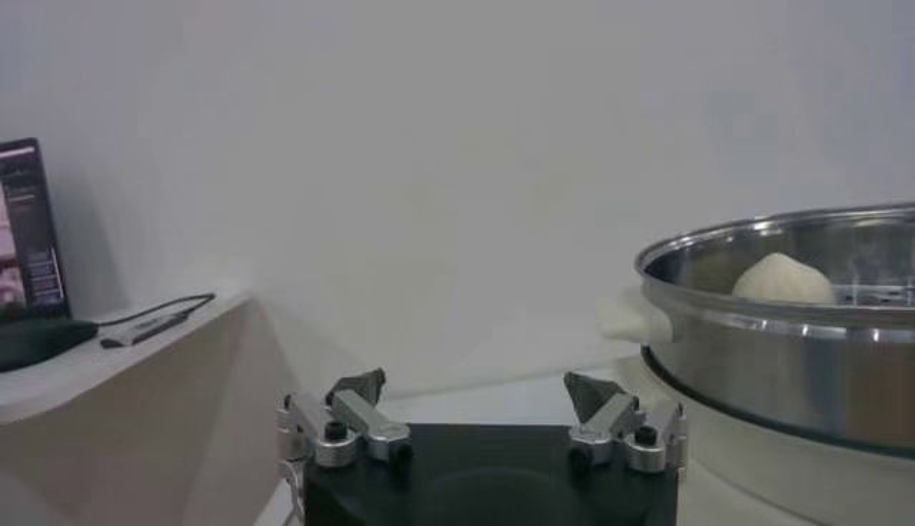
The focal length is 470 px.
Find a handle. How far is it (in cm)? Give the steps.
Position in the image: (634, 322)
Opposite edges: (599, 318), (666, 313)
Size in pixels = √((666 - 599)² + (318 - 313)²) = 67 px
Actual size ≈ 4.6 cm
Depth = focal length × actual size / size in pixels = 470 × 4.6 / 67 = 32.3 cm
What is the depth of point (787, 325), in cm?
24.1
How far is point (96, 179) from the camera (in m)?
0.689
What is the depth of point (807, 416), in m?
0.245
